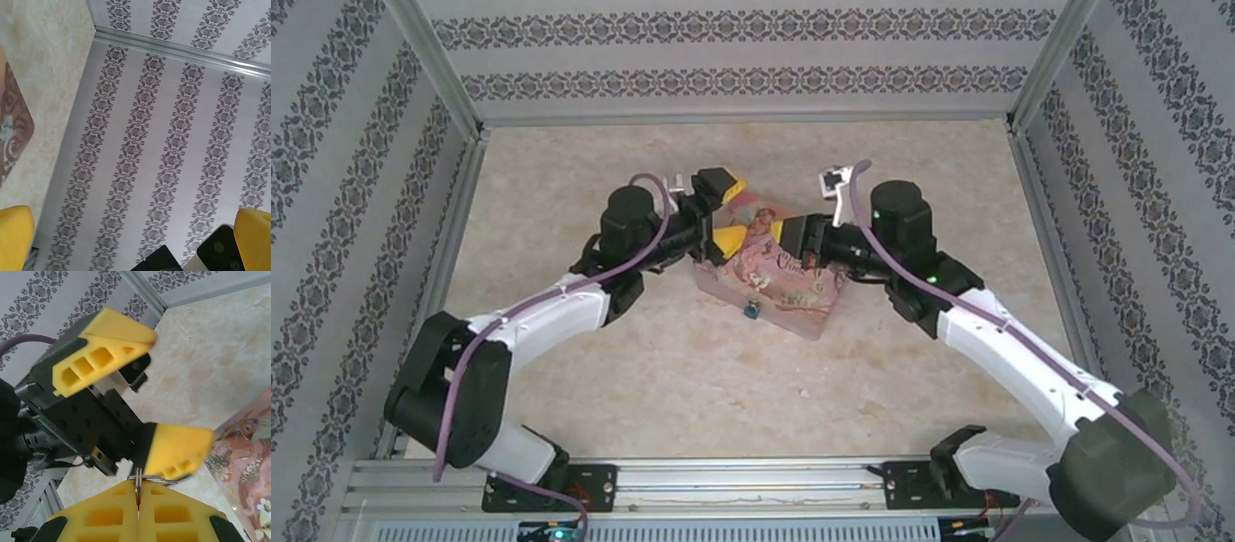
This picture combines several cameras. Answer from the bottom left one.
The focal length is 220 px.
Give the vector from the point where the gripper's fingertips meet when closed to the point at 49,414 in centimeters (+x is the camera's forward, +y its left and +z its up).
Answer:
(5.3, 5.7, 3.1)

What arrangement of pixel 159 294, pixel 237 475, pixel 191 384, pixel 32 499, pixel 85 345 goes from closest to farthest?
1. pixel 85 345
2. pixel 237 475
3. pixel 191 384
4. pixel 32 499
5. pixel 159 294

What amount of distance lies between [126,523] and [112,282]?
80.6 centimetres

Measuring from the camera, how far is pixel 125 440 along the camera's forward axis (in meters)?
0.207

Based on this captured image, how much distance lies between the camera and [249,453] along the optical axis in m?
0.247

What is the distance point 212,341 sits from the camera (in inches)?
20.40

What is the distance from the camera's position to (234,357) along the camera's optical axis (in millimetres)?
446

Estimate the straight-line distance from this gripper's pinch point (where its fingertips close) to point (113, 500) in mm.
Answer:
22

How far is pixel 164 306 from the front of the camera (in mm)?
812

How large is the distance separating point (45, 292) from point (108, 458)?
62.7 centimetres

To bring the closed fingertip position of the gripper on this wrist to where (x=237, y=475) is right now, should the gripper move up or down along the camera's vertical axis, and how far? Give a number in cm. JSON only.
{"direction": "down", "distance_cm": 4.0}

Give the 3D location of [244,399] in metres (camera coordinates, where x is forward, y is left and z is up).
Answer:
(0.382, -0.188, 0.012)

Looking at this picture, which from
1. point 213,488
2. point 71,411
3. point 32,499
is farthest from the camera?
point 32,499

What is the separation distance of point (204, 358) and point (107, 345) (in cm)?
43.6

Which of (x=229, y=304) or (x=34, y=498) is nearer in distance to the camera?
(x=229, y=304)

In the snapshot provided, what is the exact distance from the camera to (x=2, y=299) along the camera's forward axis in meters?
0.588

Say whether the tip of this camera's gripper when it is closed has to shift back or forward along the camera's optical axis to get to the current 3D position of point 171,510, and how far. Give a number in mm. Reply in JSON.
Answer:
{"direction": "back", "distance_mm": 22}

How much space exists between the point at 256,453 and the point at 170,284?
0.648 metres

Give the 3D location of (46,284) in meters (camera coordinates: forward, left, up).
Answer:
(0.635, 0.256, 0.350)

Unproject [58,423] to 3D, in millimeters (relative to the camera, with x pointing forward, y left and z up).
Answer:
(151, 52, -12)

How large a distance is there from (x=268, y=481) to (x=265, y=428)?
6.0cm

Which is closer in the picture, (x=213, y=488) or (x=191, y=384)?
(x=213, y=488)

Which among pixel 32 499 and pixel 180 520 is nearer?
pixel 180 520

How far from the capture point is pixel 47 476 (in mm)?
742

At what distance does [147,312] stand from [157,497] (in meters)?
0.836

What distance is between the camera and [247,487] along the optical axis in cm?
23.1

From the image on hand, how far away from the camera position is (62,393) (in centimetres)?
13.0
